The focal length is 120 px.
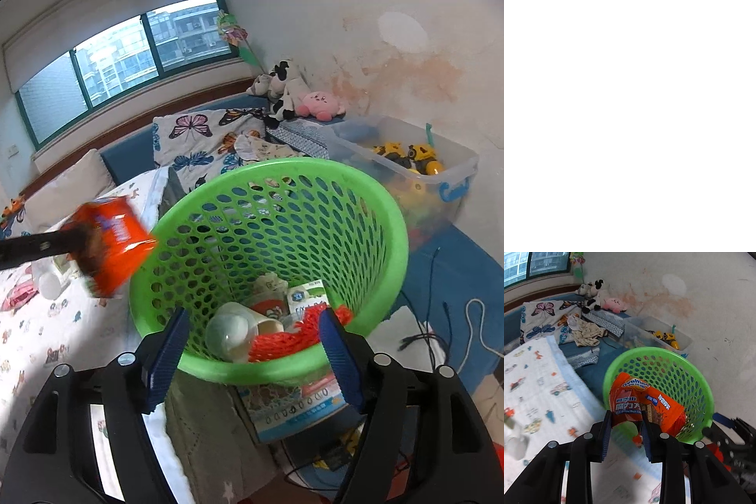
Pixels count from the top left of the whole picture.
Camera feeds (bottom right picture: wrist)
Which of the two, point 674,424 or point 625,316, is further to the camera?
point 625,316

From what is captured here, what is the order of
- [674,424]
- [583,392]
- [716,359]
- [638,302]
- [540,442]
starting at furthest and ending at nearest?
[638,302] > [716,359] > [674,424] > [583,392] > [540,442]

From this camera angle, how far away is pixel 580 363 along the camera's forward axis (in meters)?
0.69

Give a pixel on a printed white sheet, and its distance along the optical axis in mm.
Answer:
(528,387), 206 mm

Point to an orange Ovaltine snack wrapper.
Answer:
(639, 399)

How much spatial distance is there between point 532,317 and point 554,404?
924 millimetres

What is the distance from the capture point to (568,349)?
2.592 ft

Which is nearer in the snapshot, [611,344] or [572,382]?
[572,382]

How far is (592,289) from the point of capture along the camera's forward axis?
34.02 inches

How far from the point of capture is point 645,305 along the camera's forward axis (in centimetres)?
84.9

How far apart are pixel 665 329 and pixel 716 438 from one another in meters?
0.84

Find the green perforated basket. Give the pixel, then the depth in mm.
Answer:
[693, 376], 312 mm

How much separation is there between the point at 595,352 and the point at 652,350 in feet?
1.82

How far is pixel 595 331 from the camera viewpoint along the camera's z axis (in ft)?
2.93

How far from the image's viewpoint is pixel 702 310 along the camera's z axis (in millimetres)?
590

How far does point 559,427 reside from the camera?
17.5 cm

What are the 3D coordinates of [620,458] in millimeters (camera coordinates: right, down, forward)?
(-15, 133, 164)

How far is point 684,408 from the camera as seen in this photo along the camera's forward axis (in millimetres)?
339

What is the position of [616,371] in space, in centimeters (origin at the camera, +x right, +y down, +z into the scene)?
(-2.9, -1.5, 26.5)
